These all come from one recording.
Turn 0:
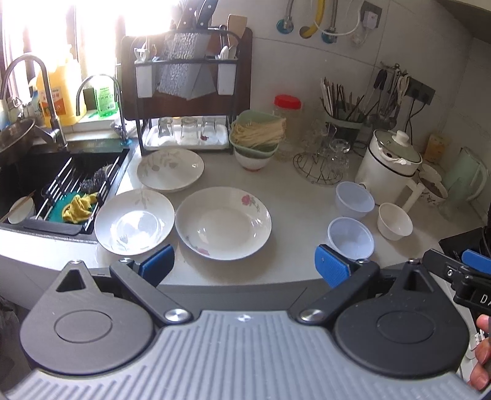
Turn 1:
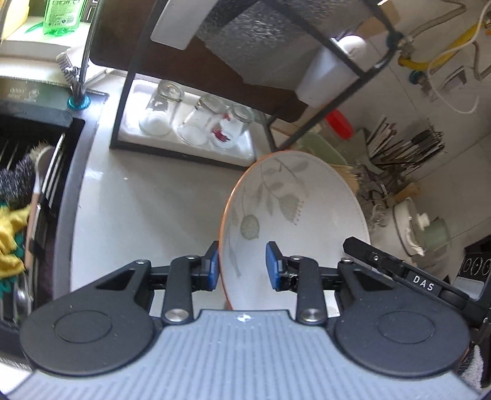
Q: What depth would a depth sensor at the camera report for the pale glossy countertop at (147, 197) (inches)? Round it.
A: 13 inches
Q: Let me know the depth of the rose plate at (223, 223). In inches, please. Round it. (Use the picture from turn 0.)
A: 20 inches
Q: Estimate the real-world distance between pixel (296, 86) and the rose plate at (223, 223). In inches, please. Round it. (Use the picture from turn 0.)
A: 22 inches
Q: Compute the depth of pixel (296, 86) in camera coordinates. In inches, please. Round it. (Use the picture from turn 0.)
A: 30 inches
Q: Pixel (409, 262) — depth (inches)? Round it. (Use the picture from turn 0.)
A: 3 inches
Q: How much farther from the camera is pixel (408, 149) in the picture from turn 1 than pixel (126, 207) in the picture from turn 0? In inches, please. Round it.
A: 7 inches
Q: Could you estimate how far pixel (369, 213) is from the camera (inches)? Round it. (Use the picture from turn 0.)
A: 24 inches
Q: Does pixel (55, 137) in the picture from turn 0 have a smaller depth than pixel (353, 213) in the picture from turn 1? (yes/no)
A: no
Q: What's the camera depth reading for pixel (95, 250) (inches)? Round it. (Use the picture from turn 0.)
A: 16 inches
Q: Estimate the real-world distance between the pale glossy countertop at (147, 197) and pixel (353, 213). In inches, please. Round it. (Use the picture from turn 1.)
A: 11 inches
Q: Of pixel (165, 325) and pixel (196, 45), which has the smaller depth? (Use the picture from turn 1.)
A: pixel (165, 325)
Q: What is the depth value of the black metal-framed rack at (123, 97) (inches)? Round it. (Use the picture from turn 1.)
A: 10 inches
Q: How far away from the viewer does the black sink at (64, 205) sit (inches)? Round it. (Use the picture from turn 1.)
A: 10 inches
